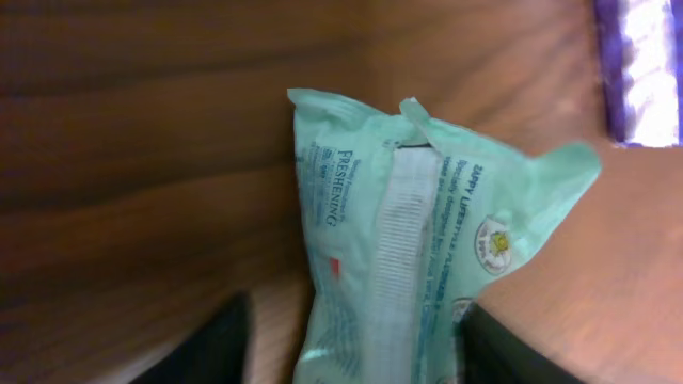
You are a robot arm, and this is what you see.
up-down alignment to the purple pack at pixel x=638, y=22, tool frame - Up by 8 centimetres.
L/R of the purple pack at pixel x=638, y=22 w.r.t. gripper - Right.
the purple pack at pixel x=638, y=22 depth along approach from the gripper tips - 17 centimetres.
